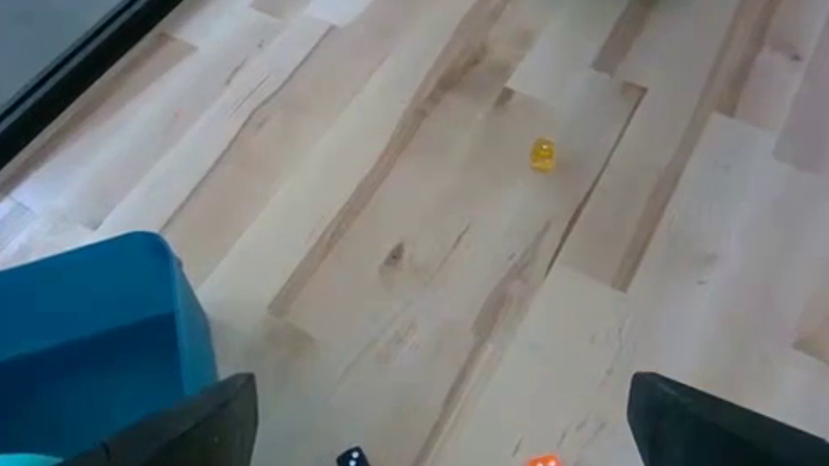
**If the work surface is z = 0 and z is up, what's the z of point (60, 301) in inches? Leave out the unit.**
1.1

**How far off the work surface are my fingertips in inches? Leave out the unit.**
7.2

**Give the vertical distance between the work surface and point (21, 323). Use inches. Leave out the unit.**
0.9

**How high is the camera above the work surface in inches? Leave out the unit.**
11.4

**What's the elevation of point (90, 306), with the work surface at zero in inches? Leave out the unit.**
0.8

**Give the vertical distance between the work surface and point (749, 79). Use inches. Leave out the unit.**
0.0

